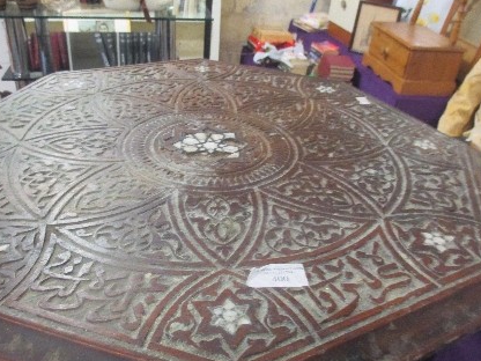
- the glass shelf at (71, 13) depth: 1.9 m
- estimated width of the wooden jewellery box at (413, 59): 0.3 m
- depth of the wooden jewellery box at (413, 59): 1.8 m
